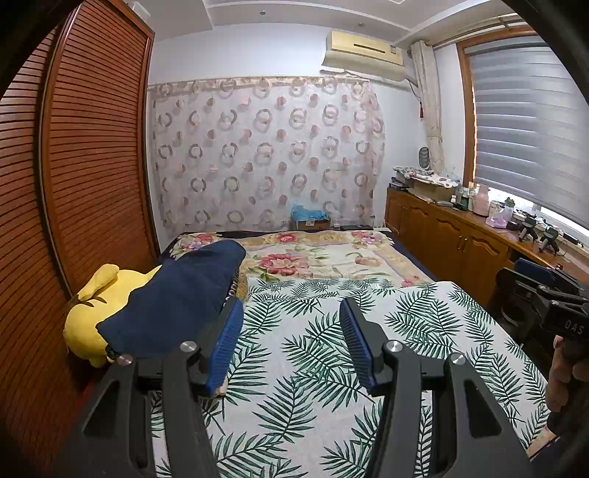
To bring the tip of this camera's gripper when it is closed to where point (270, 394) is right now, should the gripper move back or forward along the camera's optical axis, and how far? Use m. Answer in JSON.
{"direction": "forward", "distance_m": 0.135}

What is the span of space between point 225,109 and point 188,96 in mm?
394

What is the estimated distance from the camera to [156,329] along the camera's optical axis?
241 mm

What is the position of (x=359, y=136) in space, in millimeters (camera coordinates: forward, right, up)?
(1962, 652, 1046)

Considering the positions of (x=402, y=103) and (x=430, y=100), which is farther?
(x=402, y=103)

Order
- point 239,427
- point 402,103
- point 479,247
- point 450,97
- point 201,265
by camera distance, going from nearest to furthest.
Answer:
point 239,427 < point 201,265 < point 479,247 < point 450,97 < point 402,103

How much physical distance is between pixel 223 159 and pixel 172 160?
1.650ft

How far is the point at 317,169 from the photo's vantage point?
2064mm

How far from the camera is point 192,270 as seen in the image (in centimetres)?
35.5

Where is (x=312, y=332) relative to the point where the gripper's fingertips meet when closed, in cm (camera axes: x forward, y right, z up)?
(25.3, 3.5, -12.3)

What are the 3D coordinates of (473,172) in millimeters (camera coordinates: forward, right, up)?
(1475, 1616, 645)

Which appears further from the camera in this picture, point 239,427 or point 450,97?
point 450,97

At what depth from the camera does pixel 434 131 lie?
1695 millimetres

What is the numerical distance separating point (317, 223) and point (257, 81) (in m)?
1.453

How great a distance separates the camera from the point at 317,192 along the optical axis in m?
2.142

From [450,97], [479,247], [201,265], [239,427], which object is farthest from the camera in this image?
[450,97]

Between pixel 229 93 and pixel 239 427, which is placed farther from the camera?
pixel 229 93

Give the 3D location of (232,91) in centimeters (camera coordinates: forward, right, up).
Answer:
(166.0, -54.9, 138.4)

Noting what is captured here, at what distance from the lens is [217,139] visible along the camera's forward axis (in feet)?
5.947

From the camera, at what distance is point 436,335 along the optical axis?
344 millimetres

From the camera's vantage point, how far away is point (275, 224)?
2.198 m

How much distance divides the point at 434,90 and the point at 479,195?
1147mm

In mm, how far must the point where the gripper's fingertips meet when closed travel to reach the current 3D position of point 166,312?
229

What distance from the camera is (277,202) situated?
83.66 inches

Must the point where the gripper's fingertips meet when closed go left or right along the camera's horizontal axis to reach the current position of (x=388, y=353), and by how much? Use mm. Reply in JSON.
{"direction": "right", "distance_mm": 37}

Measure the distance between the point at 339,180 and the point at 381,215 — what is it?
0.641 metres

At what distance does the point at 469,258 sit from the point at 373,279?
0.838 meters
